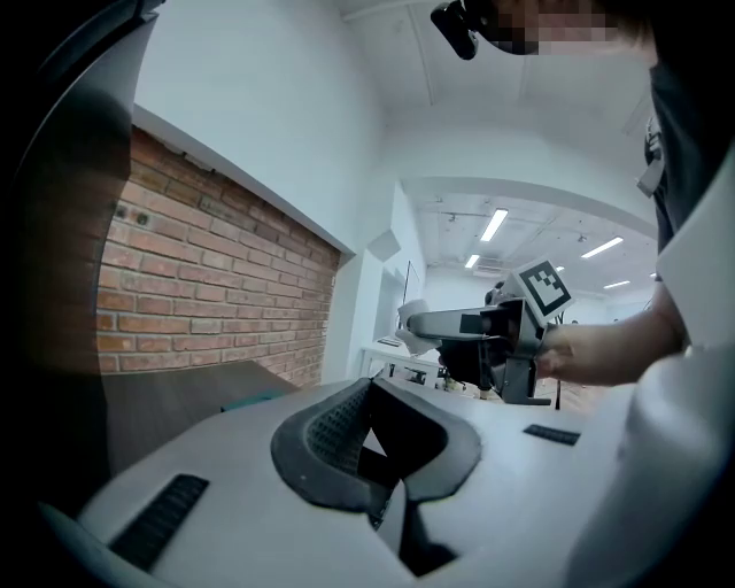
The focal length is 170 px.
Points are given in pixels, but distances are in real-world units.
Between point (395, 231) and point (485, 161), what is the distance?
0.977 metres

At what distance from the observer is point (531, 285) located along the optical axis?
0.457 feet

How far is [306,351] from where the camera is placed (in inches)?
39.63

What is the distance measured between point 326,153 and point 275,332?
952mm

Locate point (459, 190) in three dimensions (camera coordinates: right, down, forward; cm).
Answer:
(78.0, -88.2, 126.3)

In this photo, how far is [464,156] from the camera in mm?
1105

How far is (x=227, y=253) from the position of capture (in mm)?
534

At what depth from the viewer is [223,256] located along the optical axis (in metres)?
0.519

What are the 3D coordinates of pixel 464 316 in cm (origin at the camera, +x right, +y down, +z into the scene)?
(9.7, 2.4, 16.2)

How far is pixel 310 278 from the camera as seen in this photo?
0.989 m

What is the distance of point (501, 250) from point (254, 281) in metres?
5.476

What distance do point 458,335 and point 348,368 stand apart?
3.613ft

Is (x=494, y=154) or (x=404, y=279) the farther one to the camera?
(x=404, y=279)

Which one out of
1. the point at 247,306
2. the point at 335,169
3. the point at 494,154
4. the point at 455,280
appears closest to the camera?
the point at 247,306

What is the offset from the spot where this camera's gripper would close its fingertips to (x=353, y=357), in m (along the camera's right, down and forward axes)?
(-0.119, 0.406, 1.065)

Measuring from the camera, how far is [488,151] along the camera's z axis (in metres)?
1.036

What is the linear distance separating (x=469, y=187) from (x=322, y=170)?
47.19 inches

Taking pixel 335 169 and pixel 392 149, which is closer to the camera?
pixel 335 169

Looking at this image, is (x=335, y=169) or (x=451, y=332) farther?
(x=335, y=169)

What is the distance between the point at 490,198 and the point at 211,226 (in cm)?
351.6

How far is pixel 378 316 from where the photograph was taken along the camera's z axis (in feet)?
5.993

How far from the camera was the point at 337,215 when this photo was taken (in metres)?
0.928

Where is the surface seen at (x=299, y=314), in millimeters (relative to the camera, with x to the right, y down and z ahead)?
(-392, 121, 932)

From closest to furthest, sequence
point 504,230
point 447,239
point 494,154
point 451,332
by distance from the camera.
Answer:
point 451,332 → point 494,154 → point 504,230 → point 447,239

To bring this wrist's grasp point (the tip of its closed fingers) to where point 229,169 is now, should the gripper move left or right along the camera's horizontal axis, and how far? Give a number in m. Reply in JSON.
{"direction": "left", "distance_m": 0.453}

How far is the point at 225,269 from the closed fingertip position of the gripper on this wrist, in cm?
69.9

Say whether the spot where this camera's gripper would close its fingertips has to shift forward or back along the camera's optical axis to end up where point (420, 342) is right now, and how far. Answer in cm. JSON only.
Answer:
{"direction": "forward", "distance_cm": 7.9}
